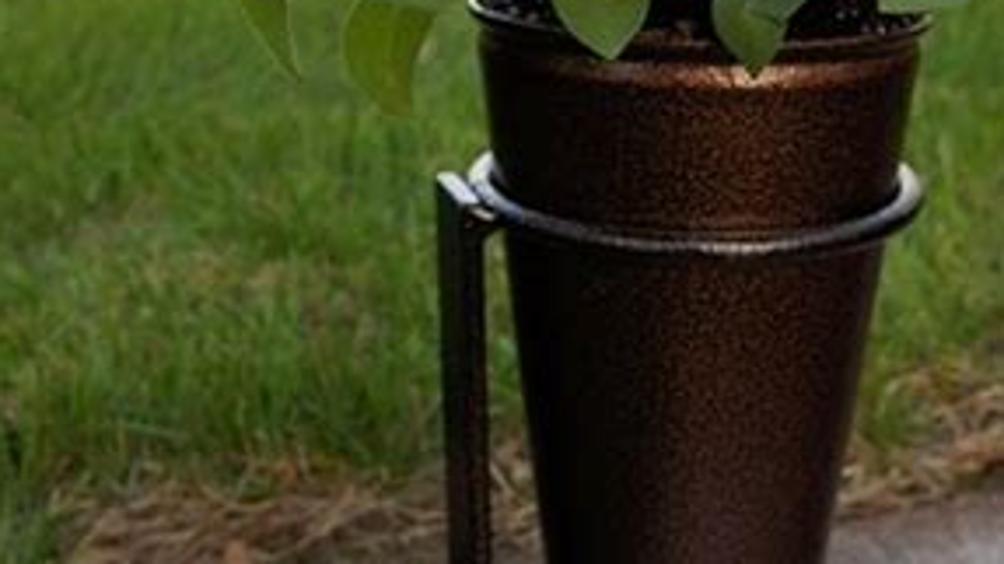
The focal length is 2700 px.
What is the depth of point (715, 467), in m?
0.685
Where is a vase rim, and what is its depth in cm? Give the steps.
Pixel: (687, 40)
Opposite edges: (477, 22), (918, 40)
Apparent size = sqrt((918 - 477)^2 + (40 - 22)^2) = 441 px
Physical size: about 10.5 cm
Depth = focal length * physical size / apparent size = 2700 * 10.5 / 441 = 64.3 cm
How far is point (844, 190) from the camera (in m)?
0.666
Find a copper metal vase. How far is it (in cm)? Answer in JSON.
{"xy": [690, 355], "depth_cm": 67.2}
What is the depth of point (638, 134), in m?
0.643
